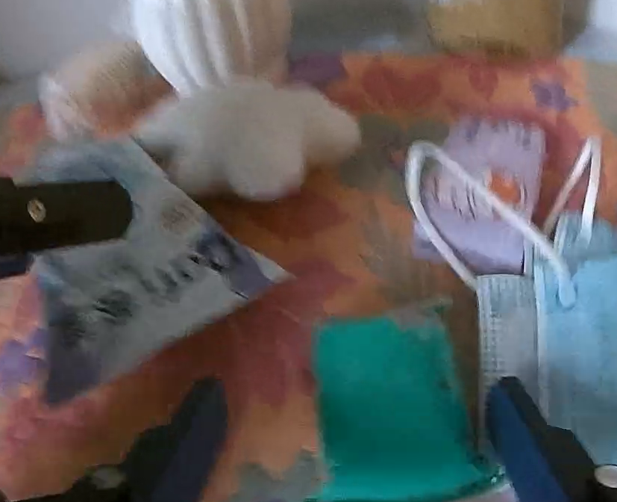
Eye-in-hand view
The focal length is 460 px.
1. What distance separates pixel column 524, row 447 from the camera? Use centimeters. Leave out the unit.
8.3
2. Report the point-to-point distance between pixel column 89, row 359 and pixel column 269, row 417. Use centimeters. Leave out the unit.
6.0
3. As seen in the photo, which lies farther from the camera: pixel column 273, row 202 or pixel column 269, row 417?
pixel column 273, row 202
4. Is pixel column 554, row 181 nearer than 8 cm to the camera or not? Write 1 for yes and 0 for no.
0
5. What's the distance from my viewpoint to pixel column 89, row 359? Use centimeters. Leave out the unit.
12.9
6. For pixel column 320, row 122 and pixel column 524, row 217, whose distance to the camera is larger?
pixel column 320, row 122
7. I want to know how far pixel column 524, row 217 is from pixel column 554, row 181. Use centimeters. Leave out the unit.
5.1
8. Give the 3D distance separating pixel column 273, row 202 and pixel column 320, row 122. Use centimeters. Leave out the unit.
4.2
